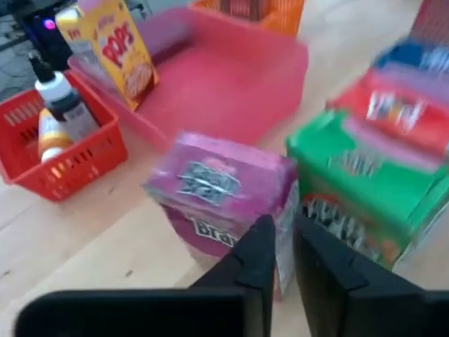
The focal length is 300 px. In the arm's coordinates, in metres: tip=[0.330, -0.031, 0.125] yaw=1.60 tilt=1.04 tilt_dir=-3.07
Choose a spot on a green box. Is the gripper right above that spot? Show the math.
Green box: at (377, 199)
Where the gripper would land: (282, 321)
Offset right in the image ≈ 0.043 m
Offset up in the image ≈ 0.019 m
Image right, in the arm's axes = (cos(yaw), sin(yaw)) = (cos(1.60), sin(1.60)) = (-0.029, 1.000)
Image up, in the arm's axes = (-sin(yaw), cos(yaw)) = (-1.000, -0.029)
Move = offset right * image right + offset up * image up = 0.043 * (-0.029, 1.000) + 0.019 * (-1.000, -0.029) = (-0.020, 0.042) m
New position = tip + move = (0.330, -0.031) + (-0.020, 0.042) = (0.310, 0.011) m
Length of the move = sqrt((-0.020)^2 + 0.042^2) = 0.047 m
Lined up (within 0.02 m)? 0.047 >= 0.02, so no
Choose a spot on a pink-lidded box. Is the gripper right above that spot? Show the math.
Pink-lidded box: at (219, 183)
Where the gripper would land: (282, 321)
Offset right in the image ≈ -0.028 m
Offset up in the image ≈ 0.034 m
Image right, in the arm's axes = (cos(yaw), sin(yaw)) = (cos(1.60), sin(1.60)) = (-0.029, 1.000)
Image up, in the arm's axes = (-sin(yaw), cos(yaw)) = (-1.000, -0.029)
Move = offset right * image right + offset up * image up = -0.028 * (-0.029, 1.000) + 0.034 * (-1.000, -0.029) = (-0.033, -0.029) m
New position = tip + move = (0.330, -0.031) + (-0.033, -0.029) = (0.297, -0.060) m
Length of the move = sqrt((-0.033)^2 + (-0.029)^2) = 0.044 m
Lined up (within 0.02 m)? 0.044 >= 0.02, so no
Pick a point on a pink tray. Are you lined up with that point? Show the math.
Pink tray: at (225, 94)
Where the gripper would land: (282, 321)
Offset right in the image ≈ -0.057 m
Offset up in the image ≈ 0.281 m
Image right, in the arm's axes = (cos(yaw), sin(yaw)) = (cos(1.60), sin(1.60)) = (-0.029, 1.000)
Image up, in the arm's axes = (-sin(yaw), cos(yaw)) = (-1.000, -0.029)
Move = offset right * image right + offset up * image up = -0.057 * (-0.029, 1.000) + 0.281 * (-1.000, -0.029) = (-0.279, -0.065) m
New position = tip + move = (0.330, -0.031) + (-0.279, -0.065) = (0.051, -0.096) m
Length of the move = sqrt((-0.279)^2 + (-0.065)^2) = 0.286 m
Lined up (within 0.02 m)? 0.286 >= 0.02, so no
